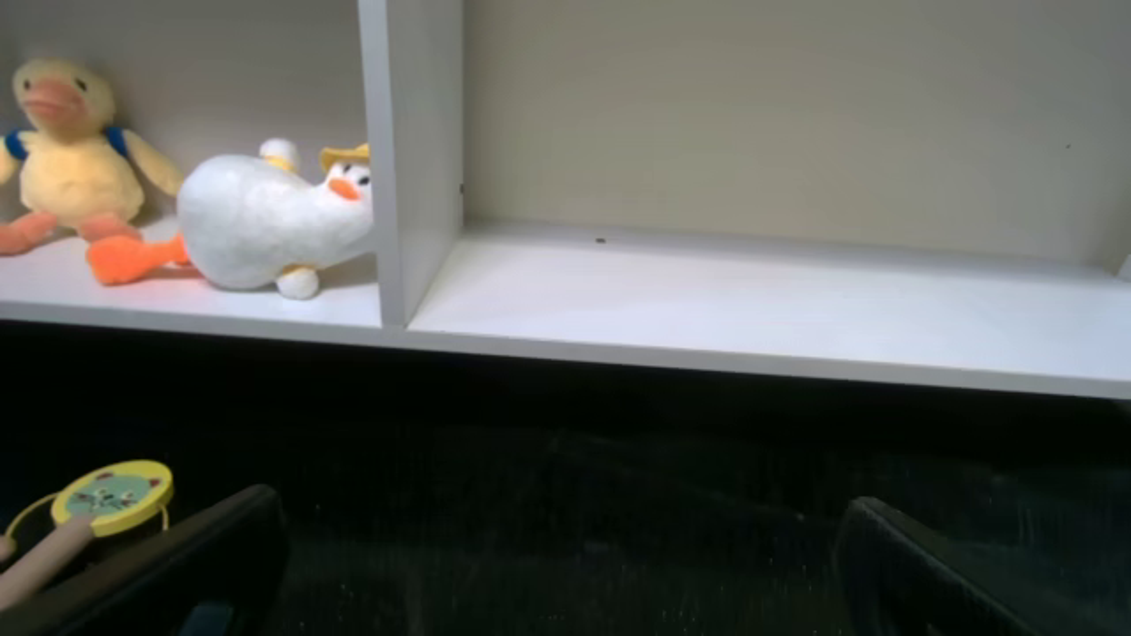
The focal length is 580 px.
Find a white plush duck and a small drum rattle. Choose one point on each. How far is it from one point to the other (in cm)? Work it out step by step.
White plush duck: at (273, 228), depth ≈ 30.7 cm
Small drum rattle: at (112, 500), depth ≈ 28.6 cm
Offset in the image plane ≈ 15.6 cm
Depth offset = 30.7 − 28.6 = 2.1 cm
Total distance = √(offset in the image plane² + depth offset²) = √(15.6² + 2.1²) = 15.7 cm
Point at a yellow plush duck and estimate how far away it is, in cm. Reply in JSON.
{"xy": [80, 188], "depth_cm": 38.3}
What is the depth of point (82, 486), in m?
0.293
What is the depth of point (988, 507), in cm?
33.0
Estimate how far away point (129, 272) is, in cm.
32.6
